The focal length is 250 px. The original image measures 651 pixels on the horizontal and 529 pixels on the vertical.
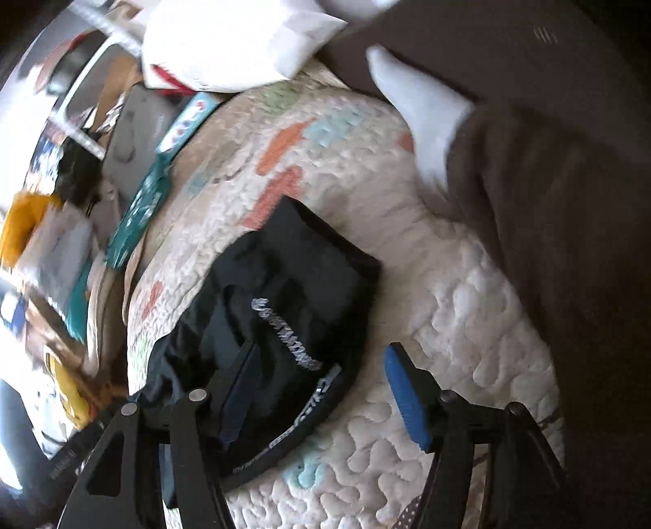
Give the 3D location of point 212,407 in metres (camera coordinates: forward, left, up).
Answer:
(0.070, 0.036, -0.042)

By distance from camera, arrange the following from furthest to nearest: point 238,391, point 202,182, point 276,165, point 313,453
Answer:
point 202,182 > point 276,165 > point 313,453 > point 238,391

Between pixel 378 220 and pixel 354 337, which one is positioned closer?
pixel 354 337

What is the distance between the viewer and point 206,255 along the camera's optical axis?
327 mm

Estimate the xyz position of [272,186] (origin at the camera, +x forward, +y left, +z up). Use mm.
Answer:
(289, 61, 114)

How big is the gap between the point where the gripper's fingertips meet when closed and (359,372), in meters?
0.040

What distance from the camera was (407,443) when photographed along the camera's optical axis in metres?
0.116

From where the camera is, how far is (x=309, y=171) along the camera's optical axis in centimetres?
25.9

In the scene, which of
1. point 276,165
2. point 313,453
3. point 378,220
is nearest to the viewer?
point 313,453

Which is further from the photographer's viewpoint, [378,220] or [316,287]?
[378,220]

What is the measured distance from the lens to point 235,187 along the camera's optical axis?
34.9 cm

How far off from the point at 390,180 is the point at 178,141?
0.555 m

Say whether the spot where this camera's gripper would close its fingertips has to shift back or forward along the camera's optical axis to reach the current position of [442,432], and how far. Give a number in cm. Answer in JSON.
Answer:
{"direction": "back", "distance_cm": 6.9}

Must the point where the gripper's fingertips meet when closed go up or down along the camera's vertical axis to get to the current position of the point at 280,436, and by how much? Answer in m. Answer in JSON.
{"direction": "down", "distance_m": 0.073}

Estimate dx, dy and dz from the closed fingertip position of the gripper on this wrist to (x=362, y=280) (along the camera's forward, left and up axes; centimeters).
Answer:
(1.5, -2.2, 3.6)

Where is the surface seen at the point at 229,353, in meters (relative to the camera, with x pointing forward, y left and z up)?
(0.191, 0.076, -0.060)

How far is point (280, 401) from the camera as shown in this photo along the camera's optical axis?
146mm

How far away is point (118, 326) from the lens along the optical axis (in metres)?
0.562

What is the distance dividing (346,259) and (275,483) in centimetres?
18.2

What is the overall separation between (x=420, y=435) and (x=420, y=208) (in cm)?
17.1

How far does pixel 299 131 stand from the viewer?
0.310m

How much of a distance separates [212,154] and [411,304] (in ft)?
1.662

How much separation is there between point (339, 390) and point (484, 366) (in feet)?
0.287

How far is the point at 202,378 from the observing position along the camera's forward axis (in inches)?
8.02

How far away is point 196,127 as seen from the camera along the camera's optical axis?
1.508 ft

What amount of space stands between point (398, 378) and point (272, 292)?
101mm

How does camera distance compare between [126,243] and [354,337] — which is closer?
[354,337]
